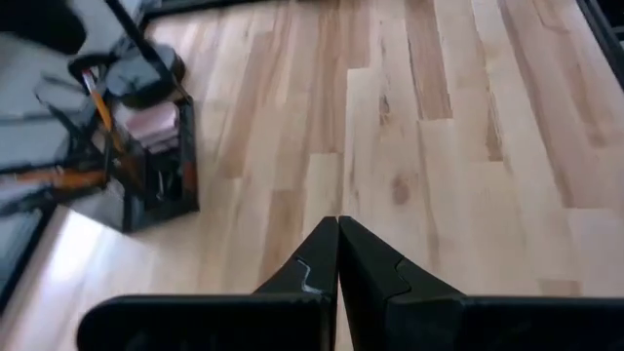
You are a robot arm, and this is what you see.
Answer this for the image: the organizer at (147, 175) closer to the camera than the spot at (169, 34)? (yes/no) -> Yes
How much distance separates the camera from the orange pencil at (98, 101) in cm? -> About 36.0 cm from the camera.
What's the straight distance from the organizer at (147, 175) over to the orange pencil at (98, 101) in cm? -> Around 10.1 cm, point to point.
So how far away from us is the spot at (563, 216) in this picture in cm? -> About 30.5 cm from the camera.
